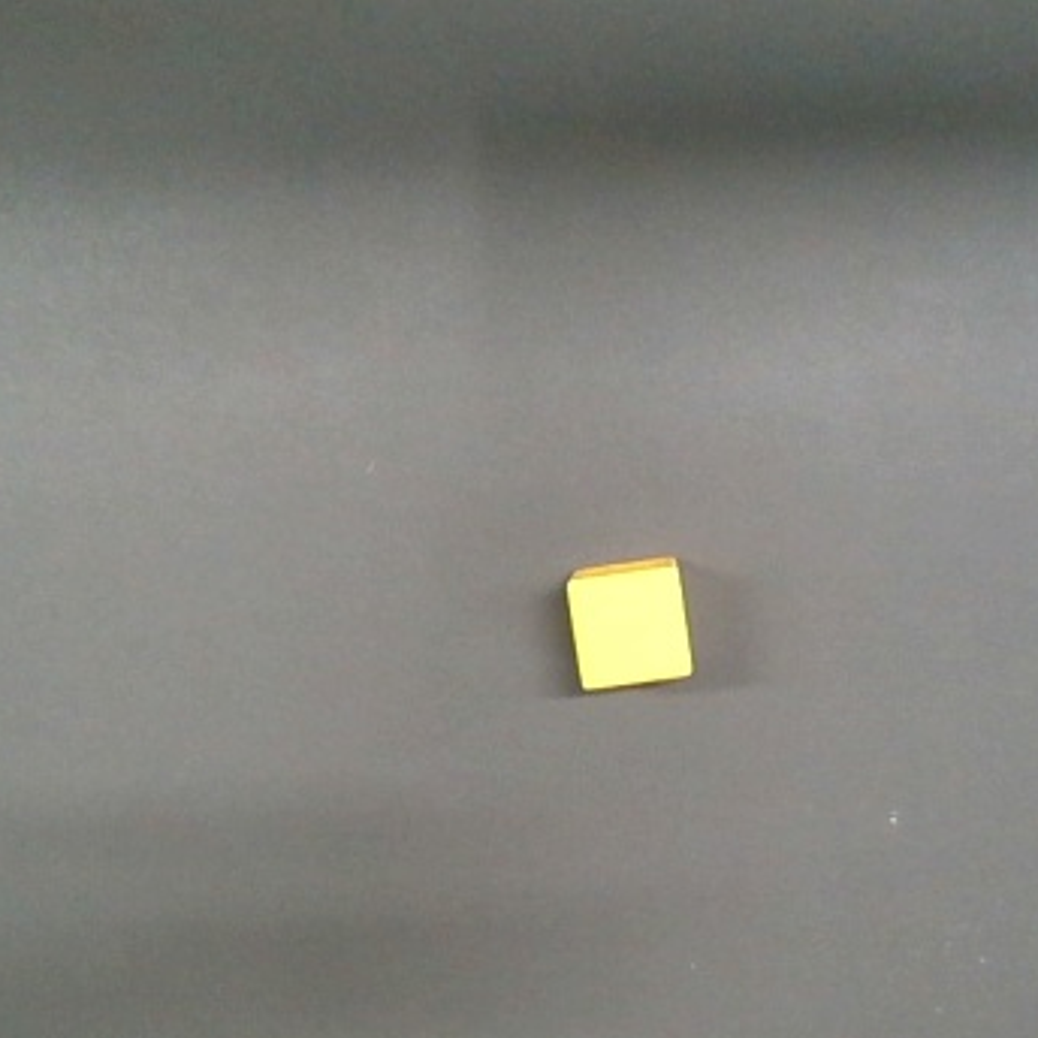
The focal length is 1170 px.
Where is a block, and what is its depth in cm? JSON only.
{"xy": [629, 604], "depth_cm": 51.9}
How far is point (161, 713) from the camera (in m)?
0.595
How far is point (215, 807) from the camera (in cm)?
60.2
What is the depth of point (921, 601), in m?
0.559
